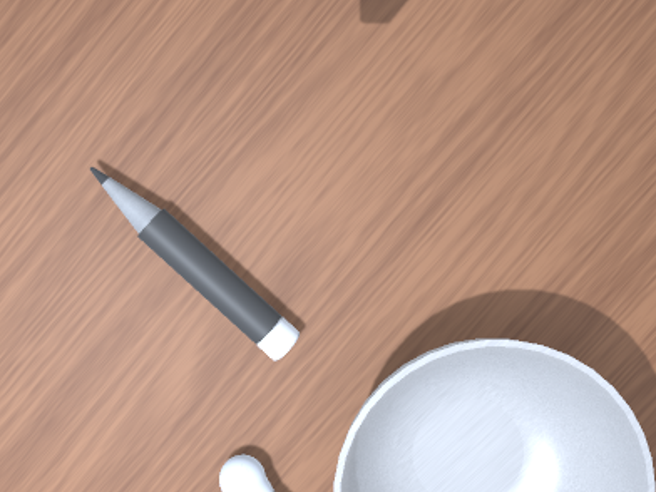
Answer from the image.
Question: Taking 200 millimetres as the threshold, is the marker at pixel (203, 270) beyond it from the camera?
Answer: yes

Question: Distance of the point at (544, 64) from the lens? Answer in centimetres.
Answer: 38.1 centimetres

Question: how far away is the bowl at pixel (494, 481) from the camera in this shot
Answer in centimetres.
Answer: 40.3 centimetres

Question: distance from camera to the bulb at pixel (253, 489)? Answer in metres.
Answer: 0.378 metres

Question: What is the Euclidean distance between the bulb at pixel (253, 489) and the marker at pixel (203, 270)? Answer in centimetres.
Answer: 11.0 centimetres

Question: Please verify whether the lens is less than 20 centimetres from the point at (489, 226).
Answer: no

